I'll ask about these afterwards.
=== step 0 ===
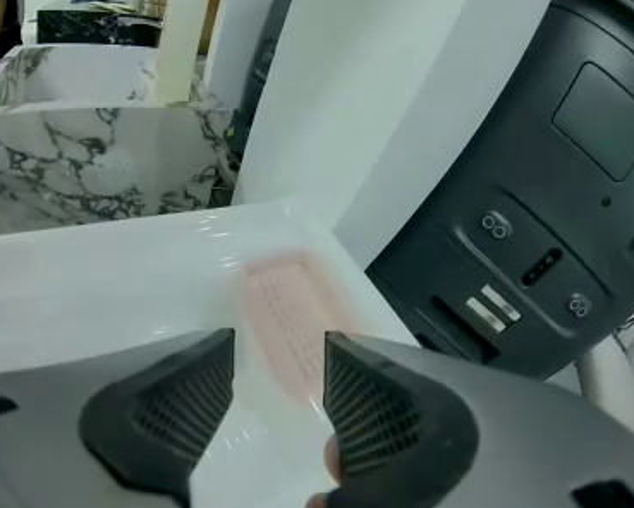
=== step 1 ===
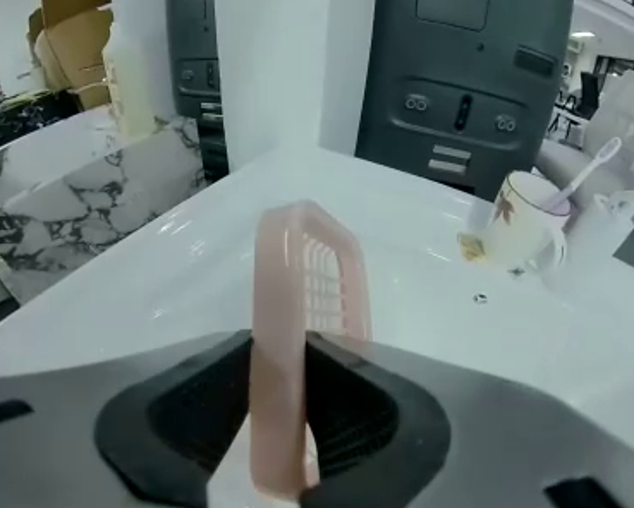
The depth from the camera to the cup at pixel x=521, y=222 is 23 centimetres.
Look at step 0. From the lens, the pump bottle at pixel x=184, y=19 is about 29 centimetres away.
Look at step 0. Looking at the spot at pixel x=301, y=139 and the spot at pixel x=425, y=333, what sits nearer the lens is the spot at pixel x=301, y=139.
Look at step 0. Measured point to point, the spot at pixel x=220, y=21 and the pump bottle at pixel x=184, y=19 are 65 centimetres apart.
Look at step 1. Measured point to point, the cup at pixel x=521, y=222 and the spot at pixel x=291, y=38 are 38 centimetres apart.
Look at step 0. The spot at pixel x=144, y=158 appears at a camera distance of 37 centimetres.
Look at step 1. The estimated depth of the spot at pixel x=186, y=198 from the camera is 56 centimetres.
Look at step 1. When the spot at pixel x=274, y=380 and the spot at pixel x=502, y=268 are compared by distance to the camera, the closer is the spot at pixel x=274, y=380.
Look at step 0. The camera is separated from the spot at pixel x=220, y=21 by 70 centimetres.
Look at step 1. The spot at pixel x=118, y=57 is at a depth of 33 centimetres.
